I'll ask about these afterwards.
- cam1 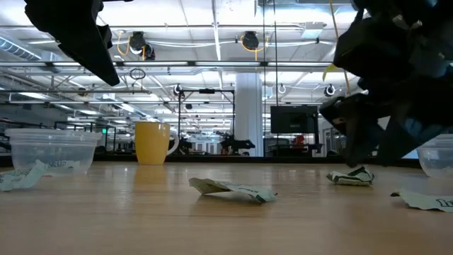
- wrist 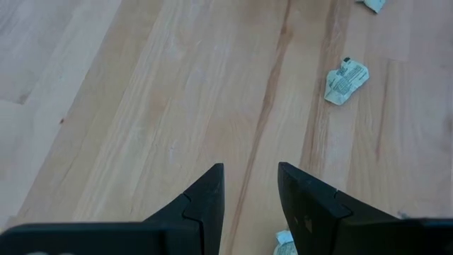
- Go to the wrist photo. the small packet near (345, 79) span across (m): 0.031
